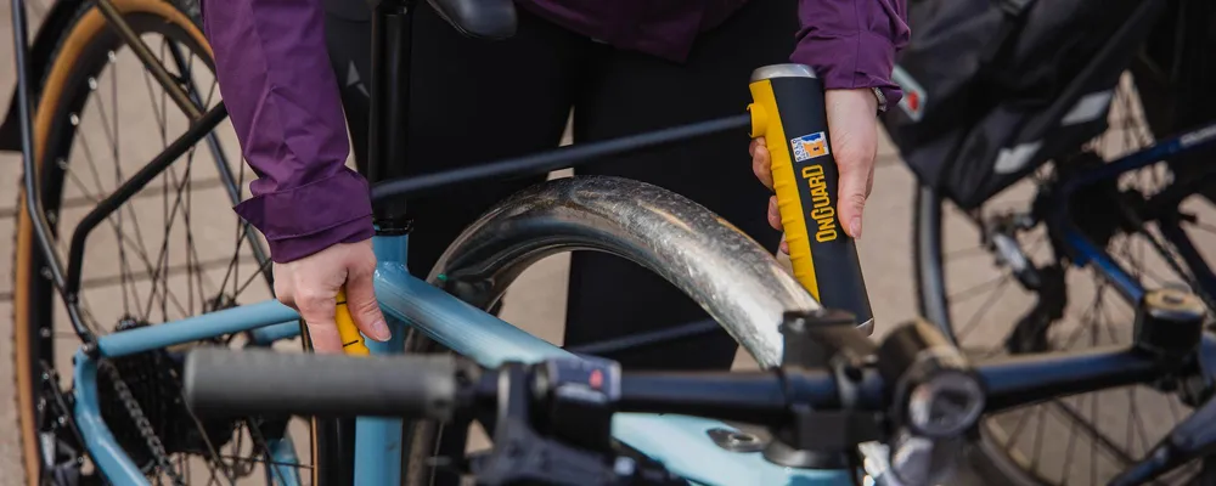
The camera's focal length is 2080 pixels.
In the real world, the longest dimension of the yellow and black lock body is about 0.7 feet.
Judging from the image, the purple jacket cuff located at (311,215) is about 0.3 feet long.
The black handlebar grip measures 0.1 feet across.
